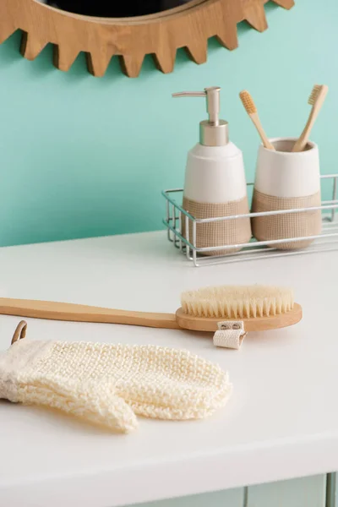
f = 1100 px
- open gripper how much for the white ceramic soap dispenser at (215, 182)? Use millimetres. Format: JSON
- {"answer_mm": 64}
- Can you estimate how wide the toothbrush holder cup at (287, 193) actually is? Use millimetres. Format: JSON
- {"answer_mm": 70}
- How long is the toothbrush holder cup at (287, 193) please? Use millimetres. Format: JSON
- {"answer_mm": 119}
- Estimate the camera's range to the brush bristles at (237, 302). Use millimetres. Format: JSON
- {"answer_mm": 980}
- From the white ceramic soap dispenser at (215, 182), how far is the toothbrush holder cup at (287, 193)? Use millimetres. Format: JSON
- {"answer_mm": 81}
